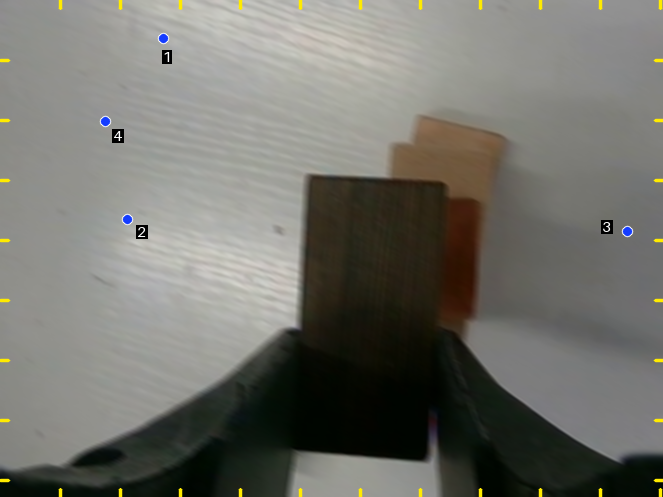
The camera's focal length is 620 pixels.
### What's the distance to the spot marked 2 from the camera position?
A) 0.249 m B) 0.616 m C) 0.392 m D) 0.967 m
A

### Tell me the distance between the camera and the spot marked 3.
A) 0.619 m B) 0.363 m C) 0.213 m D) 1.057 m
C

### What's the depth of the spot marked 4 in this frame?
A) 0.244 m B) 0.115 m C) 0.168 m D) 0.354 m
A

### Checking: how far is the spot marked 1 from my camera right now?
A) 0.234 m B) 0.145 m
A

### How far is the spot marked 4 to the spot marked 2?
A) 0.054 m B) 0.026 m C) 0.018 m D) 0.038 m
D

